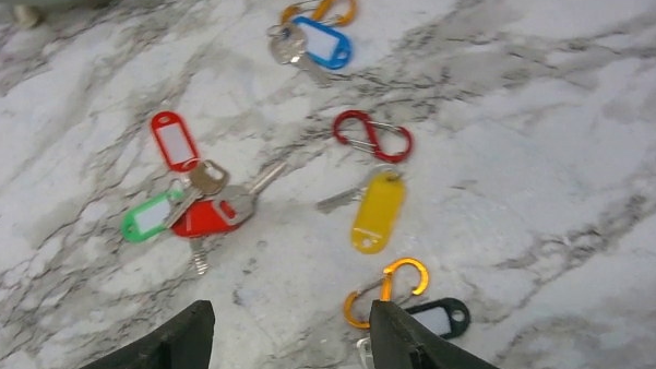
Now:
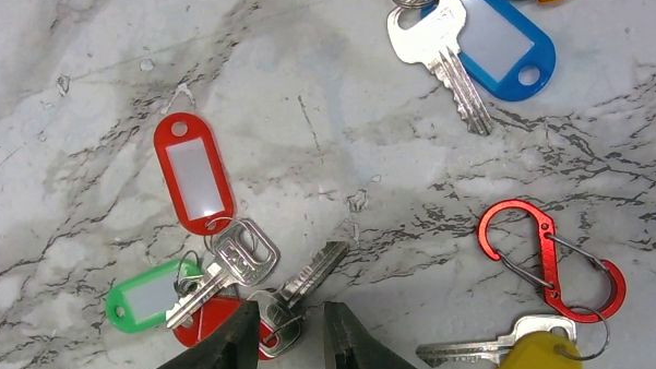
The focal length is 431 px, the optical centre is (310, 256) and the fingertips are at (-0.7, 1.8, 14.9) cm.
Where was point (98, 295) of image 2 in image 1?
[116, 231]
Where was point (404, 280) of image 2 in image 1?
[301, 169]
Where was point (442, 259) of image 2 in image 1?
[319, 153]
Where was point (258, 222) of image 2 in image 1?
[214, 160]
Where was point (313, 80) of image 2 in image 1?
[236, 82]
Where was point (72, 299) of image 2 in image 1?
[98, 239]
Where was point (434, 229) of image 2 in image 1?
[312, 139]
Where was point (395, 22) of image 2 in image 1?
[273, 47]
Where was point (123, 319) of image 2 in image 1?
[133, 233]
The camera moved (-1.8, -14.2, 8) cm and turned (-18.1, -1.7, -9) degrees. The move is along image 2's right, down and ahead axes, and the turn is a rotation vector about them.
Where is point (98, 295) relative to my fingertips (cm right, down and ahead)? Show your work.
In image 1: (116, 231)
Lens distortion: small
With the camera's turn undone = (116, 231) rotated by (18.1, 1.7, 9) degrees = (134, 56)
Parallax in y = 56 − 295 = -239 px
Pixels from centre = 56 − 256 = -200 px
Depth = (focal length × move down − pixels from centre × move ahead) ÷ parallax = (431 × (-14.2) − (-200) × 8) ÷ (-239) = (-6120.2 − (-1600)) ÷ (-239) = -4520.2 ÷ (-239) = 18.9 cm
Right of the camera = (x − centre x) × depth ÷ focal length = (98 − 310) × 18.9 ÷ 431 = -9.3 cm
Down from the camera = (y − centre y) × depth ÷ focal length = (295 − 256) × 18.9 ÷ 431 = 1.7 cm
From the fingertips = (right, down, depth) − fingertips = (-9.3, 1.7, 18.9) − (-0.7, 1.8, 14.9) = (-8.6, -0.1, 4.0) cm
Between the fingers? no
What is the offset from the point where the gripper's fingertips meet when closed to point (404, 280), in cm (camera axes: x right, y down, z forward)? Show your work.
In image 1: (301, 169)
Lens distortion: small
With the camera's turn undone = (301, 169) rotated by (18.1, 1.7, 9) degrees = (341, 13)
Parallax in y = 13 − 280 = -267 px
Pixels from centre = 13 − 256 = -243 px
Depth = (focal length × move down − pixels from centre × move ahead) ÷ parallax = (431 × (-14.2) − (-243) × 8) ÷ (-267) = (-6120.2 − (-1944)) ÷ (-267) = -4176.2 ÷ (-267) = 15.6 cm
Right of the camera = (x − centre x) × depth ÷ focal length = (404 − 310) × 15.6 ÷ 431 = 3.4 cm
Down from the camera = (y − centre y) × depth ÷ focal length = (280 − 256) × 15.6 ÷ 431 = 0.9 cm
From the fingertips = (right, down, depth) − fingertips = (3.4, 0.9, 15.6) − (-0.7, 1.8, 14.9) = (4.1, -0.9, 0.7) cm
Between the fingers? maybe
